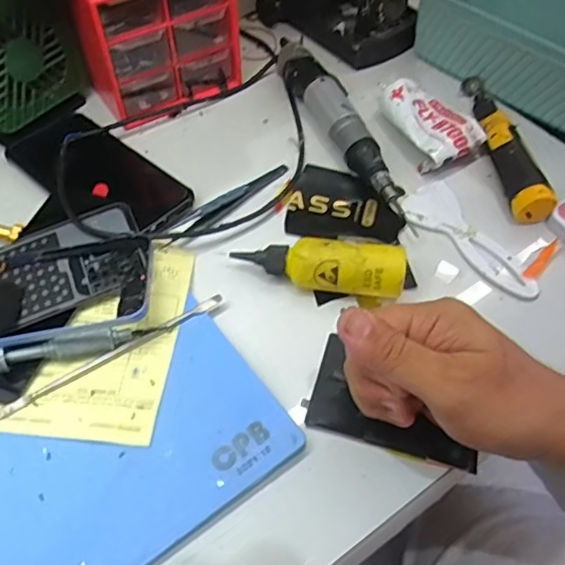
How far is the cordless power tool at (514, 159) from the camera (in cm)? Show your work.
Edges: (478, 76), (538, 222)
True size across the line of sight ≈ 13.4 cm
Size in pixels = √((538 - 478)² + (222 - 76)²) = 158 px
Focal length ≈ 570 px
Depth = focal length · true size / size in pixels = 570 · 13.4 / 158 = 48.3 cm
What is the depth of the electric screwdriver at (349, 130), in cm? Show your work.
Edges: (280, 51), (407, 222)
True size across the line of sight ≈ 18.3 cm
Size in pixels = √((407 - 280)² + (222 - 51)²) = 213 px
Depth = focal length · true size / size in pixels = 570 · 18.3 / 213 = 49.0 cm
